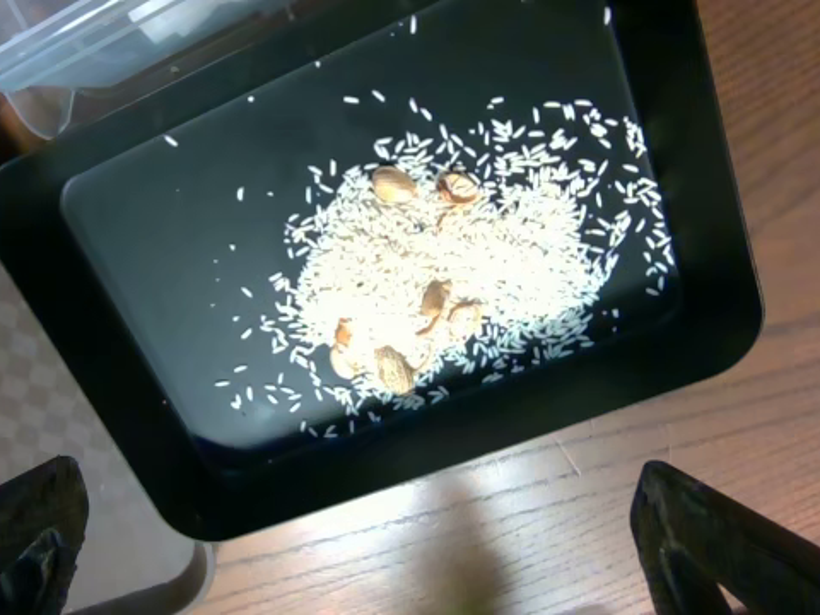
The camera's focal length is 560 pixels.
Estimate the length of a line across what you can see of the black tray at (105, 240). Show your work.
Actual size ≈ 26.9 cm
Edges: (59, 349), (720, 124)
Apparent size = √((720 − 59)² + (349 − 124)²) = 698 px
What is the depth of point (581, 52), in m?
0.22
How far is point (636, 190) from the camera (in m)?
0.24
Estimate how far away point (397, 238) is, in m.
0.25
